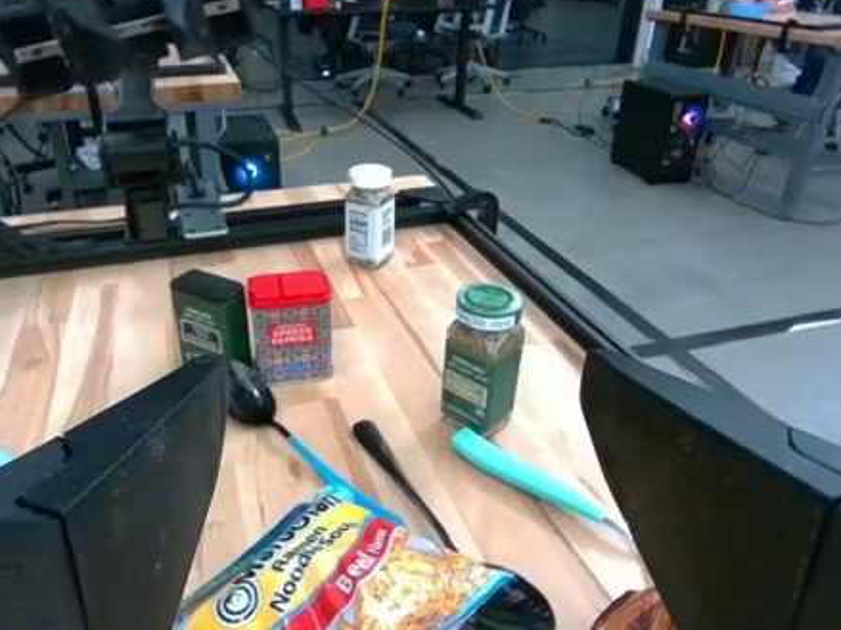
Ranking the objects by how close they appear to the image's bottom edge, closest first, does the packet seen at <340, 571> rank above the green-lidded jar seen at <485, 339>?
yes
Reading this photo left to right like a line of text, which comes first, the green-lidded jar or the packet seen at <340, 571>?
the packet
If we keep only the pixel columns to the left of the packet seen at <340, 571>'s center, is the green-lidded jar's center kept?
no
